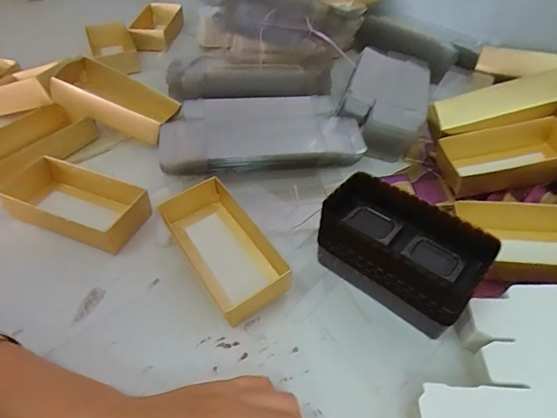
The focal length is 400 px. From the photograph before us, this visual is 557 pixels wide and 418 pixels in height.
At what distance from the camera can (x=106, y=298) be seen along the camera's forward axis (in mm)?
306

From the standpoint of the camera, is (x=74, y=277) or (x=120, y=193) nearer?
(x=74, y=277)

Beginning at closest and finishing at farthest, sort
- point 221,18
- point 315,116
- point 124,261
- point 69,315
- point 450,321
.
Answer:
point 450,321 → point 69,315 → point 124,261 → point 315,116 → point 221,18

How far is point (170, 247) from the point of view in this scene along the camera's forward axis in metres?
0.345

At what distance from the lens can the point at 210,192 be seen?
34.4 cm

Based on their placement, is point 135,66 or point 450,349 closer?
point 450,349

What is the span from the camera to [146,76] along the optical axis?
0.555 m

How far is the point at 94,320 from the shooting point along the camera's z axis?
294mm

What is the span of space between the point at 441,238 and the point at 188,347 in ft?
0.644

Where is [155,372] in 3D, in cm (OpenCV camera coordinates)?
(-8.3, 11.1, 26.8)

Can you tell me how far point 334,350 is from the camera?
0.281 metres

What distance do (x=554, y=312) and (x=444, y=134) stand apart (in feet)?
0.611

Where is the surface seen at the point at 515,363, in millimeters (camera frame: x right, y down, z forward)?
(151, 99, 252)

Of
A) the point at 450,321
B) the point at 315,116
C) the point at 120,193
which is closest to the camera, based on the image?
the point at 450,321

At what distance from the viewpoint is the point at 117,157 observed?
1.392 feet

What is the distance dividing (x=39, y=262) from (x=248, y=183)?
0.195 meters

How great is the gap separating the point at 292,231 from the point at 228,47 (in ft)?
1.227

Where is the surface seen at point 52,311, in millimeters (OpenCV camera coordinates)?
(-169, 76, 296)

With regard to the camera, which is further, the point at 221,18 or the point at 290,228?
the point at 221,18

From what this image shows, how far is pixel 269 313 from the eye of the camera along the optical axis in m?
0.300

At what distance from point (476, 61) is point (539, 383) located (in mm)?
418

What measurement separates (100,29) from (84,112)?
0.899ft

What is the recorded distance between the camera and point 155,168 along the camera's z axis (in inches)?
16.09
